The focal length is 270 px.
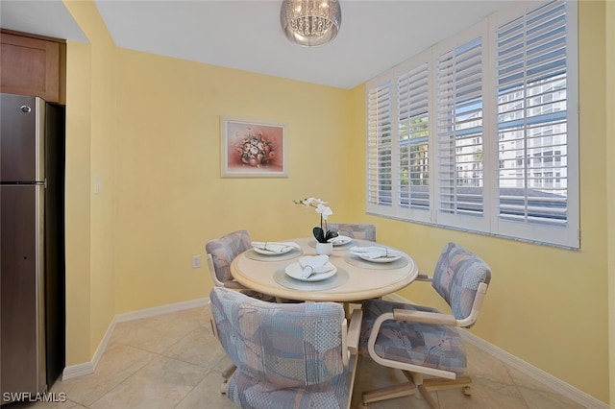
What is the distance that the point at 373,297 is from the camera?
122 cm

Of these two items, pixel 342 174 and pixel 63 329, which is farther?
pixel 342 174

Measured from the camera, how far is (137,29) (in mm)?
2213

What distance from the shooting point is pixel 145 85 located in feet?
8.49

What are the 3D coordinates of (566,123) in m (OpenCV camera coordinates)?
(1.55, -0.48, 1.63)

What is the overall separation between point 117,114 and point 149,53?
0.66m

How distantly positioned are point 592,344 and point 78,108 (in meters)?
3.43

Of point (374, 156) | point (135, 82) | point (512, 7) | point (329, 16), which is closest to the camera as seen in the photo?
point (329, 16)

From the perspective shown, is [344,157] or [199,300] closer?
[199,300]

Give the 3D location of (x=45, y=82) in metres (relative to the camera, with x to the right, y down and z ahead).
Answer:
(-1.65, -0.77, 1.72)

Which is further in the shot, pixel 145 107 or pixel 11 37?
pixel 145 107

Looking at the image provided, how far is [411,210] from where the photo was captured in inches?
109

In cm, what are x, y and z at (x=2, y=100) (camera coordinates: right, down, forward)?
(-165, -57, 148)

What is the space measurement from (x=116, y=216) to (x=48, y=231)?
2.75ft

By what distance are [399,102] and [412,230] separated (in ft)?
4.44

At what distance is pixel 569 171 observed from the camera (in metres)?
1.62

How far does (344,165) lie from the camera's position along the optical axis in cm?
369

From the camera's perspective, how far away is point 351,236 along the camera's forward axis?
2.55 m

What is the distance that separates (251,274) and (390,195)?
205cm

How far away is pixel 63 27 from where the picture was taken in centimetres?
163

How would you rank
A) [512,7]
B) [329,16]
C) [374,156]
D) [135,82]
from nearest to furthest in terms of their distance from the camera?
[329,16] < [512,7] < [135,82] < [374,156]

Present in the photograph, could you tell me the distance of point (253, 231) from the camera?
122 inches

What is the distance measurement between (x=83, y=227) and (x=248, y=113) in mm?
1874
